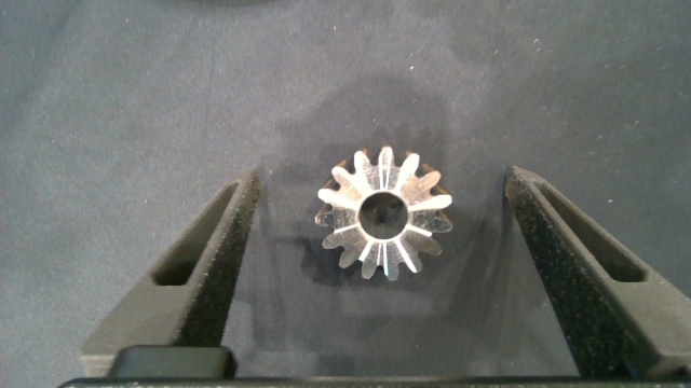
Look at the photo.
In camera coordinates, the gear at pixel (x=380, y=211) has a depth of 125 millimetres.
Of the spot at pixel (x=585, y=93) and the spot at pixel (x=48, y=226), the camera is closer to the spot at pixel (x=585, y=93).
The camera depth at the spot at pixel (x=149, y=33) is 127 millimetres.
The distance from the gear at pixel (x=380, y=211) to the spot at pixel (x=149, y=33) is 106 millimetres.
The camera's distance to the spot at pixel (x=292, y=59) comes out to 124 millimetres.
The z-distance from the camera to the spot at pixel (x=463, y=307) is 134 millimetres.
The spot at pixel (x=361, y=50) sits 122 millimetres from the camera.
